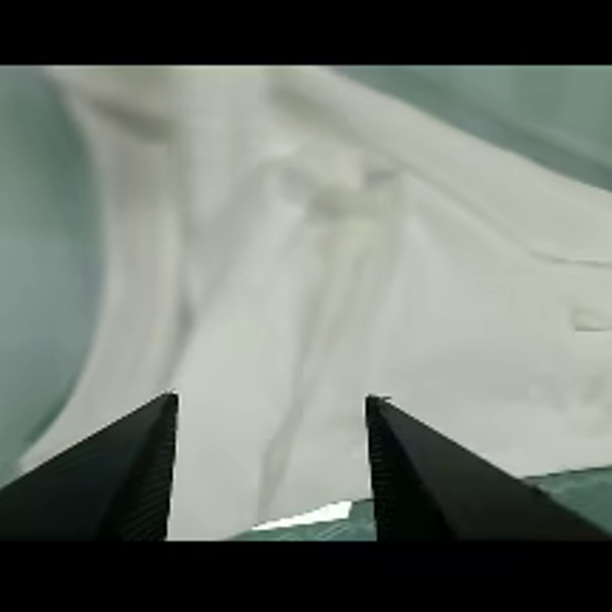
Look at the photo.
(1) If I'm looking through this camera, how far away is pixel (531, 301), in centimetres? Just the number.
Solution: 37.6
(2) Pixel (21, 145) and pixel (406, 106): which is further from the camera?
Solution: pixel (406, 106)
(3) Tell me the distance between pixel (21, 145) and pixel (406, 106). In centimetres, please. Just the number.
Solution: 15.4
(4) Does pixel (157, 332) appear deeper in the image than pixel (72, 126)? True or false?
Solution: true
